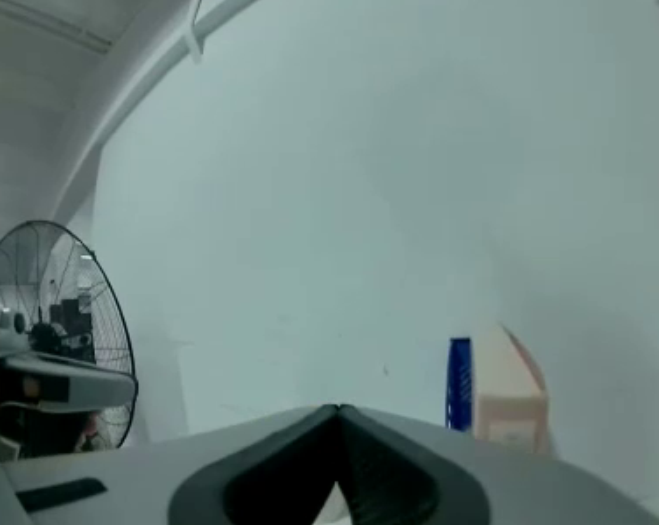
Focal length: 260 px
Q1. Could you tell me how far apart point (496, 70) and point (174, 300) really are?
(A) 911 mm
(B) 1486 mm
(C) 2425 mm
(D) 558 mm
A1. (A) 911 mm

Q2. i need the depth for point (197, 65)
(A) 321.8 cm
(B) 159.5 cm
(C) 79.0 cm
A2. (C) 79.0 cm

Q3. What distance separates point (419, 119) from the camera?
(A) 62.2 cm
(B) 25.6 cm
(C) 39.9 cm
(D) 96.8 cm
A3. (C) 39.9 cm

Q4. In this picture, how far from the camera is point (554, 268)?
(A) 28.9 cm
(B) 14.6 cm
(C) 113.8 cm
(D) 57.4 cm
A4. (A) 28.9 cm

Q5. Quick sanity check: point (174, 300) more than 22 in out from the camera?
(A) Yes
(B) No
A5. (A) Yes

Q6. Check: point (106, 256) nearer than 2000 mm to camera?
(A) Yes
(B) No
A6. (A) Yes

